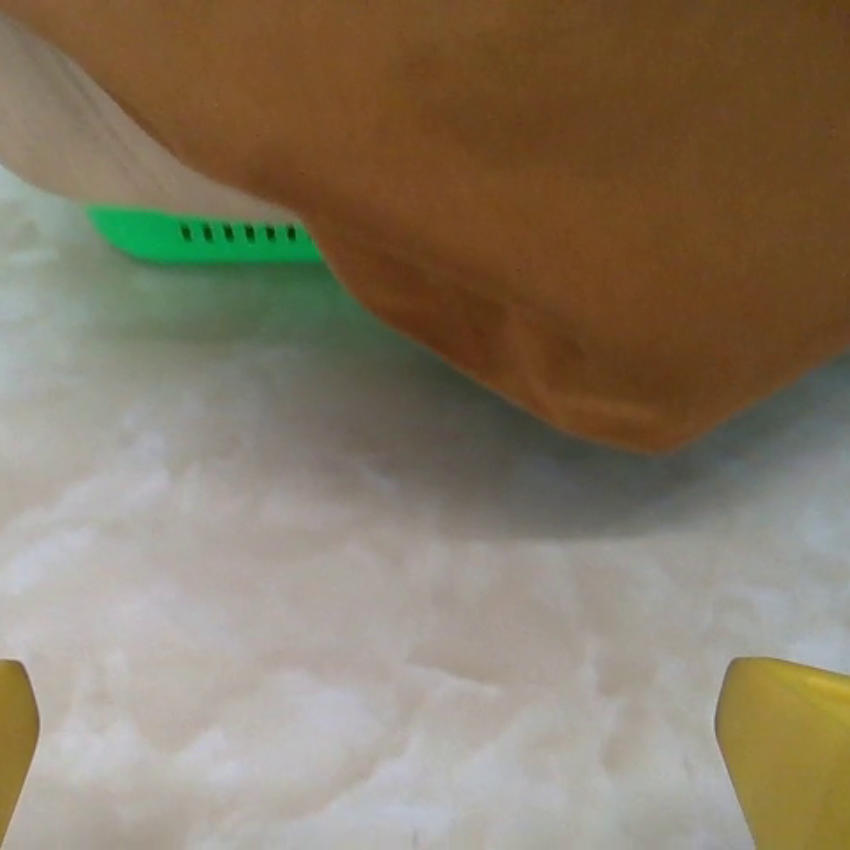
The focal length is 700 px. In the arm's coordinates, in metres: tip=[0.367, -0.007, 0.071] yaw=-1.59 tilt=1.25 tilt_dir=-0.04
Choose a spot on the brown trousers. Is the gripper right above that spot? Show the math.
Brown trousers: at (553, 177)
Going straight down, the gripper lands at: (361, 833)
Error right in the image ≈ 0.030 m
Error up in the image ≈ 0.082 m
Image right, in the arm's axes = (cos(yaw), sin(yaw)) = (cos(-1.59), sin(-1.59)) = (-0.019, -1.000)
Image up, in the arm's axes = (-sin(yaw), cos(yaw)) = (1.000, -0.019)
Move = error right * image right + error up * image up = 0.030 * (-0.019, -1.000) + 0.082 * (1.000, -0.019) = (0.081, -0.032) m
Goal = tip + move = (0.367, -0.007) + (0.081, -0.032) = (0.448, -0.039) m
Length of the move = sqrt(0.081^2 + (-0.032)^2) = 0.087 m
Lined up (within 0.02 m)? 0.087 >= 0.02, so no
